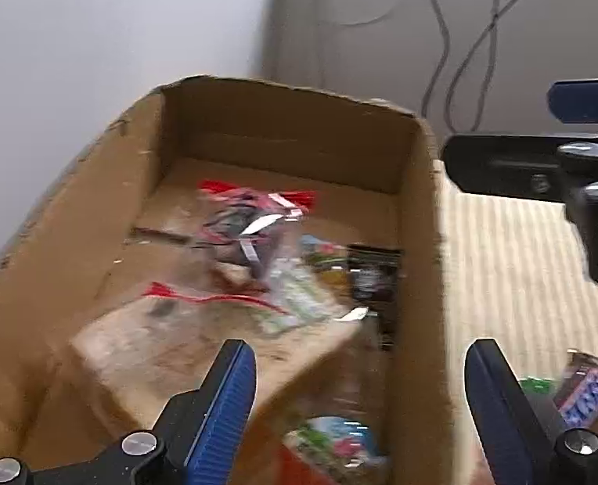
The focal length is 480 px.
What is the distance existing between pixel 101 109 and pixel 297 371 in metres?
0.195

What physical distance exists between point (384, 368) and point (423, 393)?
2.05 inches

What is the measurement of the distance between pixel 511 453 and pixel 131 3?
298 millimetres

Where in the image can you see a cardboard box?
(416, 253)

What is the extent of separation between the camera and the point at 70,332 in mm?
213

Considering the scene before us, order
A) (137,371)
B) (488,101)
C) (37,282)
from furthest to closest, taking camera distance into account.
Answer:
(488,101), (37,282), (137,371)

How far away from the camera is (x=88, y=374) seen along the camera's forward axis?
0.169 metres

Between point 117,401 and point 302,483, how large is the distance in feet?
0.241

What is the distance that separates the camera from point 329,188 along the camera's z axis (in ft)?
1.032

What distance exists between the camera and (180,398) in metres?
0.097

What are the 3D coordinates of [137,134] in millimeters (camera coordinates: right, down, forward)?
(-96, -62, 267)

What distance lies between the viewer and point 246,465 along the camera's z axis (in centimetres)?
17.1

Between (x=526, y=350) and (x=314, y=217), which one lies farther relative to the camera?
(x=314, y=217)

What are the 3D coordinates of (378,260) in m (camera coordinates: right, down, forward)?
(0.039, 0.009, 0.235)

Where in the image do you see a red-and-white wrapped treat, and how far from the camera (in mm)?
(335, 461), 164 mm

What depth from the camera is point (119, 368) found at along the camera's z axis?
16.8 centimetres

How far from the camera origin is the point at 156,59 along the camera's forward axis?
0.318 metres

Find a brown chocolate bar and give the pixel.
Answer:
[589, 386]

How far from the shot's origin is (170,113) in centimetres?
29.6

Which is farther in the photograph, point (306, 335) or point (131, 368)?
point (306, 335)
